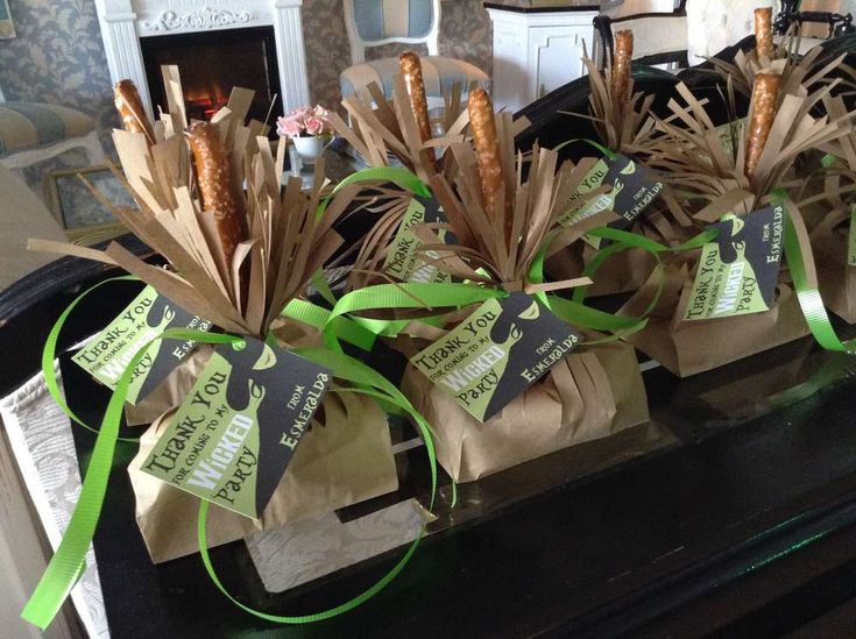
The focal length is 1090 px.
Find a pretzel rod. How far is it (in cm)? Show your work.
Location: (488, 156)
Edges: (475, 89), (507, 240)
Apparent size = √((507 − 475)² + (240 − 89)²) = 154 px
Real size ≈ 8.6 cm
Distance = focal length × real size / apparent size = 1090 × 8.6 / 154 = 60.9 cm
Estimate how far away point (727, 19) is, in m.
1.364
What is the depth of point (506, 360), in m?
0.617
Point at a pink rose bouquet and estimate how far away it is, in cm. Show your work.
Location: (304, 122)
Edges: (276, 127), (326, 119)
Apparent size = √((326 − 276)² + (127 − 119)²) = 51 px
Real size ≈ 10.7 cm
Distance = focal length × real size / apparent size = 1090 × 10.7 / 51 = 228.7 cm
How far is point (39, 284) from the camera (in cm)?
67.9
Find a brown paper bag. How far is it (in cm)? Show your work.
Location: (296, 497)
Edges: (138, 523), (389, 444)
Apparent size = √((389 − 138)² + (523 − 444)²) = 263 px
Real size ≈ 14.3 cm
Distance = focal length × real size / apparent size = 1090 × 14.3 / 263 = 59.3 cm
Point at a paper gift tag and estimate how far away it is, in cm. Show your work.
Location: (239, 426)
Edges: (185, 489), (297, 356)
Apparent size = √((297 − 185)² + (489 − 356)²) = 174 px
Real size ≈ 9.0 cm
Distance = focal length × real size / apparent size = 1090 × 9.0 / 174 = 56.4 cm
